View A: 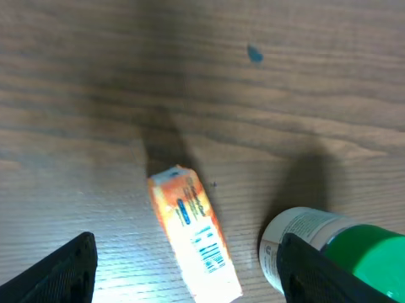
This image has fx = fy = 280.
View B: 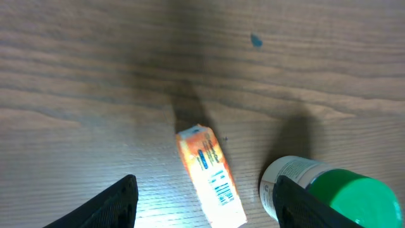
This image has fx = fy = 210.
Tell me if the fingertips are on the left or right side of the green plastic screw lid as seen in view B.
left

